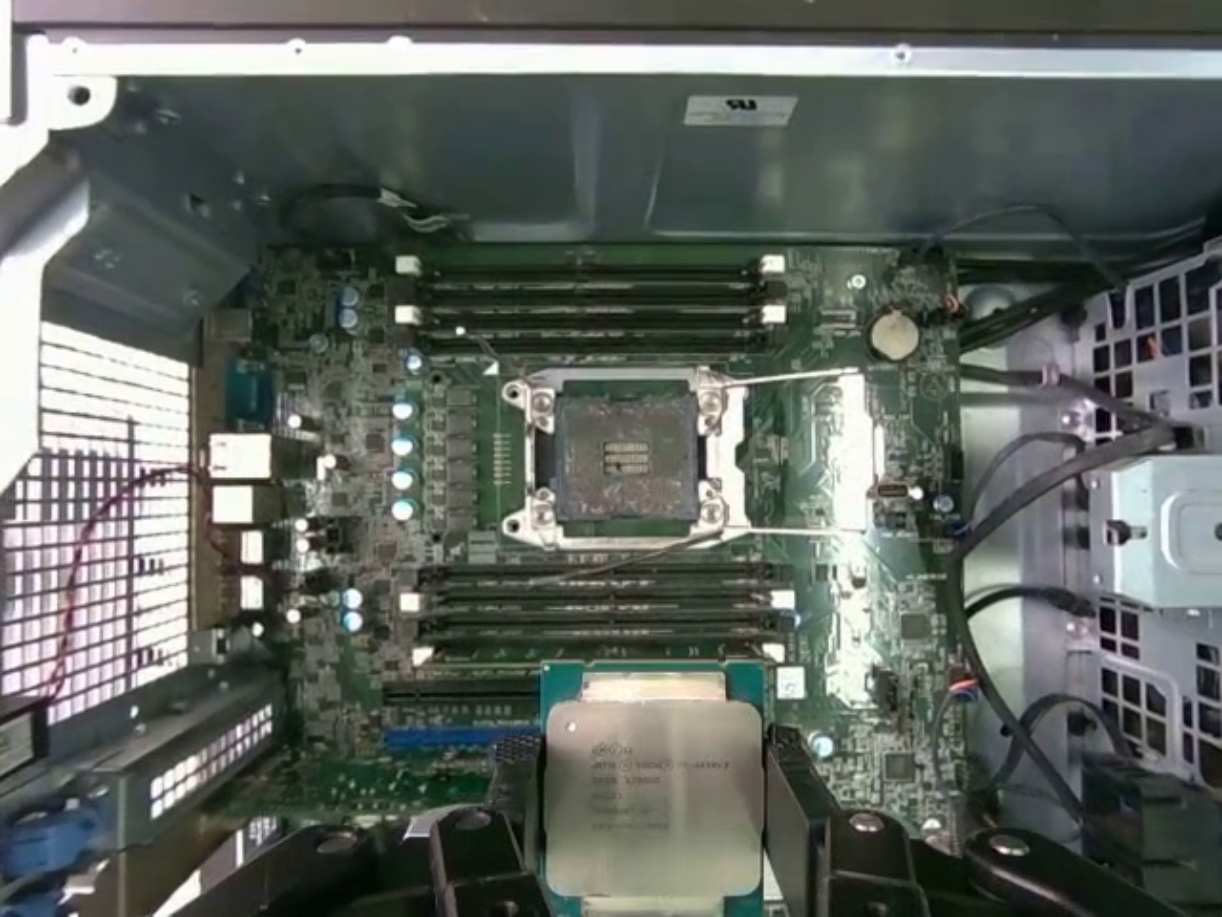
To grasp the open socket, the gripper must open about 0.086 m.
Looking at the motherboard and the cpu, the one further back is the motherboard.
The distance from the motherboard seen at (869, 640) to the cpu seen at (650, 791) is 0.198 m.
